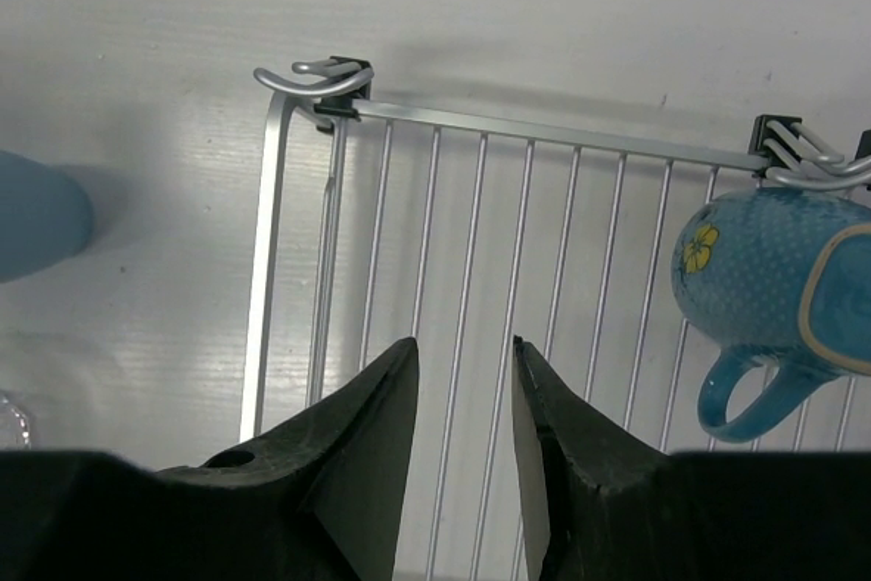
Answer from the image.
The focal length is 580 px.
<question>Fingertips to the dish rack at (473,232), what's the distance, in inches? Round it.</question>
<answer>8 inches</answer>
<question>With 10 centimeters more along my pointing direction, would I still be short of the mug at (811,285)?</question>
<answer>no</answer>
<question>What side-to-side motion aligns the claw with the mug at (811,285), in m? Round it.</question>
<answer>0.12 meters right</answer>
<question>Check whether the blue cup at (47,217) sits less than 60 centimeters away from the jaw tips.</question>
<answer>yes</answer>
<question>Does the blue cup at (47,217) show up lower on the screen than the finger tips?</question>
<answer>no</answer>
